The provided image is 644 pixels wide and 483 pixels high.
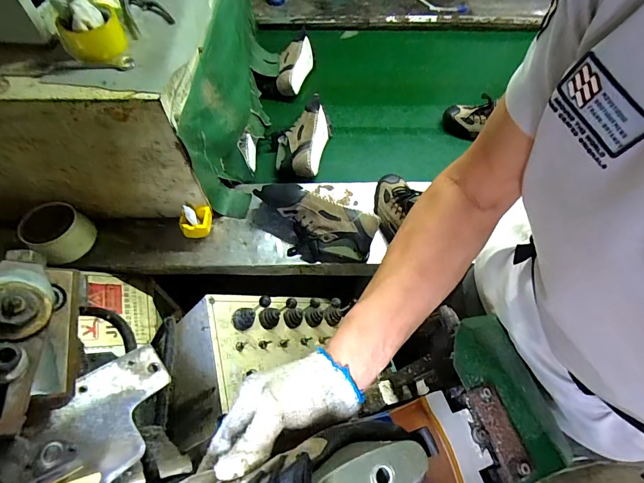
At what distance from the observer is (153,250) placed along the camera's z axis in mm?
827

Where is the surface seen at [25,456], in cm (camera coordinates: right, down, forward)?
(-17.4, 12.6, 22.0)

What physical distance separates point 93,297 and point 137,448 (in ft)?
1.851

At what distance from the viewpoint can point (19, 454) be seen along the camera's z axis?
218 millimetres

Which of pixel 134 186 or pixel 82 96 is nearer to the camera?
pixel 82 96

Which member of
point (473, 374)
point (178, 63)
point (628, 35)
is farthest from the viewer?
point (178, 63)

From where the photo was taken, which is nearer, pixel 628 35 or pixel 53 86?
pixel 628 35

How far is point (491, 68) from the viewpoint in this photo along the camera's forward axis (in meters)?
1.241

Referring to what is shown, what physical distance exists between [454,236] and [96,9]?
2.250 ft

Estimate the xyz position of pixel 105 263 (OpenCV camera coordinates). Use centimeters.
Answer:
(-48.1, 4.8, 81.1)

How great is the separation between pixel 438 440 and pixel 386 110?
958 millimetres

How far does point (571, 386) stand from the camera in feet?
1.386

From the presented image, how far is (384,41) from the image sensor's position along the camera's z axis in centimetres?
124.2

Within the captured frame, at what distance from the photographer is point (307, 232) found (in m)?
0.796

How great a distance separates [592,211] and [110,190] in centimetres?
81.7

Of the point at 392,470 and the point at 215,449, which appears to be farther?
the point at 215,449

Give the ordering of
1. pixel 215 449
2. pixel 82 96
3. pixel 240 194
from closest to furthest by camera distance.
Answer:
1. pixel 215 449
2. pixel 82 96
3. pixel 240 194

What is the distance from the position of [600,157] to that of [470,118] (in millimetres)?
897

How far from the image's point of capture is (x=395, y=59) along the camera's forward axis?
1226mm

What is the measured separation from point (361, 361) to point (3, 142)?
2.413 feet

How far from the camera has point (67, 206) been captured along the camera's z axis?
750 millimetres

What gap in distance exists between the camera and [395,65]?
4.029ft

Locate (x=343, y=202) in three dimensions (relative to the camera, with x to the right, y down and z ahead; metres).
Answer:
(0.053, -0.099, 0.902)
